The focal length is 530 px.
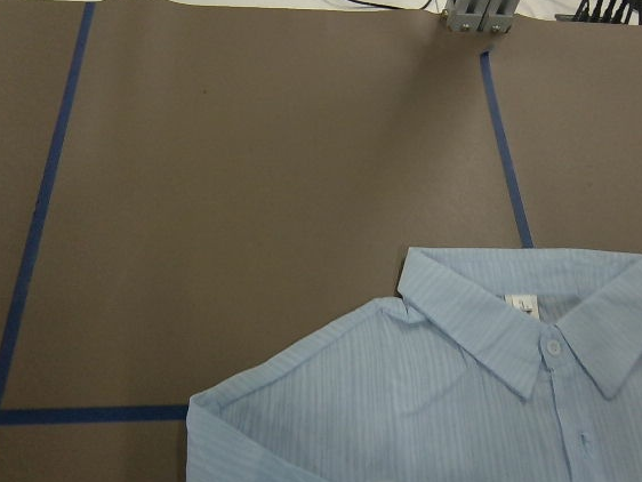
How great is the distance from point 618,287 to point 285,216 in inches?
11.01

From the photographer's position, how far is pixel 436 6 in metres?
0.718

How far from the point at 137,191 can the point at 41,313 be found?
0.391 ft

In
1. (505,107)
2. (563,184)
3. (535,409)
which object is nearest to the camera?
(535,409)

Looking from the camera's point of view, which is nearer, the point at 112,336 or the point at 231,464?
the point at 231,464

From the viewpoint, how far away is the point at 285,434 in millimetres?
360

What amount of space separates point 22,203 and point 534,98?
47.1 centimetres

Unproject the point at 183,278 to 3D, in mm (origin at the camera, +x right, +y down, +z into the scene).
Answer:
(-105, 28, 411)

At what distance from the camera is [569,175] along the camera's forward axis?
0.479 meters

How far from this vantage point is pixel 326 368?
379mm

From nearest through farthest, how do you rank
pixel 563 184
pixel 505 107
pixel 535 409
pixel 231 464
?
pixel 231 464 → pixel 535 409 → pixel 563 184 → pixel 505 107

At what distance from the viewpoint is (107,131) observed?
0.469 metres

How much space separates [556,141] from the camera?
497 millimetres

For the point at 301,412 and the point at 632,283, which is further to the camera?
the point at 632,283

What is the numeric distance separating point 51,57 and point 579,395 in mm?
538

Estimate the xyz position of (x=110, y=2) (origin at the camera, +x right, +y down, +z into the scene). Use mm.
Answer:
(-211, -239, 539)

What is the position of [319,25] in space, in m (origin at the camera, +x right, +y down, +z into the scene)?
(-0.002, -0.221, 0.546)

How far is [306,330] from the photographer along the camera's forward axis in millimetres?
397

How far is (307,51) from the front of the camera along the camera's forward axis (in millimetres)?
529

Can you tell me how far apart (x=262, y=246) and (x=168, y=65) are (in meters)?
0.213

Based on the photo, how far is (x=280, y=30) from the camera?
21.26 inches

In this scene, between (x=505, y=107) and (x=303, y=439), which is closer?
(x=303, y=439)

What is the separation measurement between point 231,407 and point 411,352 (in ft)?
0.440
